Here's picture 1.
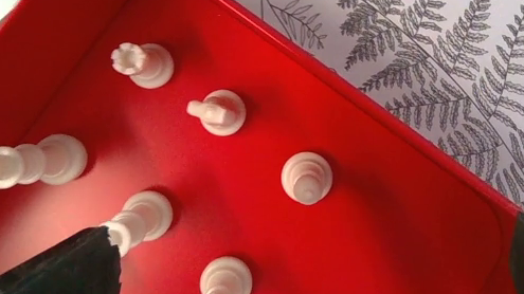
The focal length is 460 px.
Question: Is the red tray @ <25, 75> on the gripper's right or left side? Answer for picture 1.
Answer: Left

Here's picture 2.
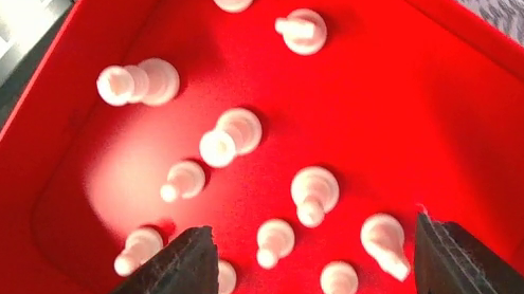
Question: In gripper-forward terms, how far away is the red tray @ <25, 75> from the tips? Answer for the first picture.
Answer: 6.5 centimeters

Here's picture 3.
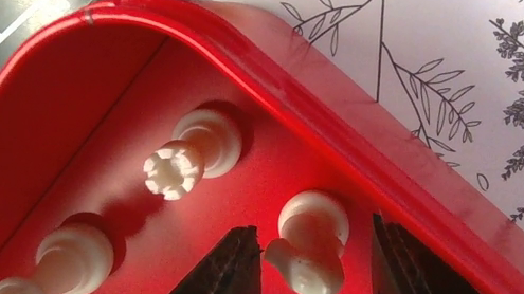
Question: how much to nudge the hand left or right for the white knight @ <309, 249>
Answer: 0.3 centimeters left

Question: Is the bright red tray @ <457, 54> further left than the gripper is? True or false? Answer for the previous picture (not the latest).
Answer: False

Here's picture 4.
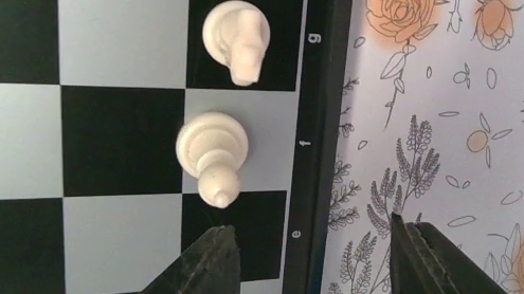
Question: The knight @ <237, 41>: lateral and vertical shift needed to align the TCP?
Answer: 2.0 centimeters left, 3.8 centimeters up

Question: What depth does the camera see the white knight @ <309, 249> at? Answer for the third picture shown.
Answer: 9.8 centimeters

